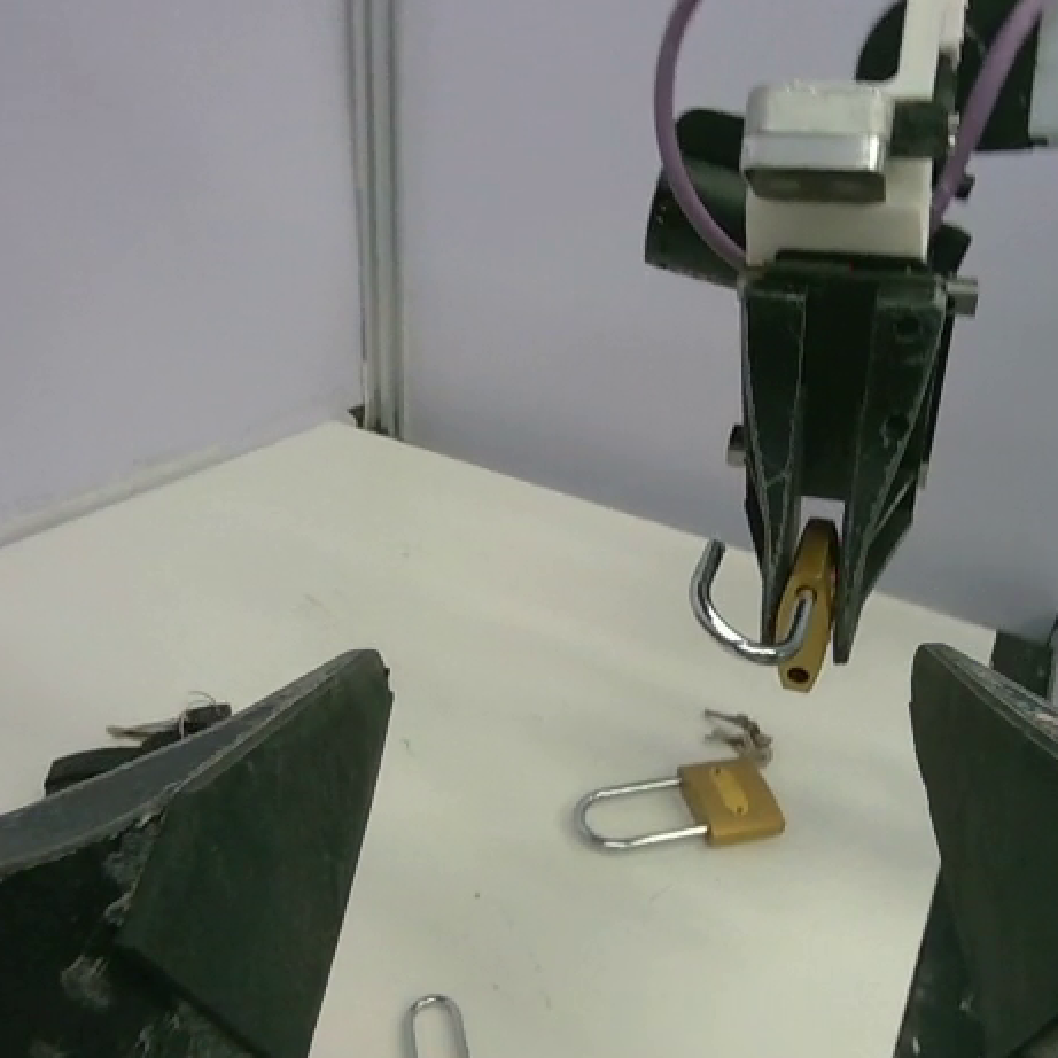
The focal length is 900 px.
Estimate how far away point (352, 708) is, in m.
0.131
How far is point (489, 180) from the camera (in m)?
0.853
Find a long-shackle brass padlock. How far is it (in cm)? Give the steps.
Pixel: (450, 1008)
Edge pixels: (404, 1056), (468, 1045)
Span in the image = sqrt((468 - 404)^2 + (1056 - 1045)^2) = 65 px
Physical span ≈ 2.6 cm
Distance from the camera = focal length * physical span / span in the image = 900 * 2.6 / 65 = 36.0 cm
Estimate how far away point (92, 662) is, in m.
0.563
